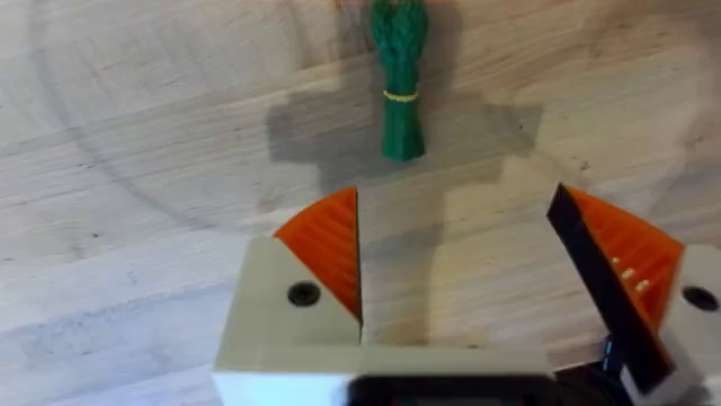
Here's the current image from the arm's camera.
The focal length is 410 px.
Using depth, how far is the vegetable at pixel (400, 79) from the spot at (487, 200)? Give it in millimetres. Around 124mm, point to point.
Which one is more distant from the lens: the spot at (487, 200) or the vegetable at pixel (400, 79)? The spot at (487, 200) is the more distant one.
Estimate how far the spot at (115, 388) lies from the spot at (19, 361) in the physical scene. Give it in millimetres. It comes to 74mm.
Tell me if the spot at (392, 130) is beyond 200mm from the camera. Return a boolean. True
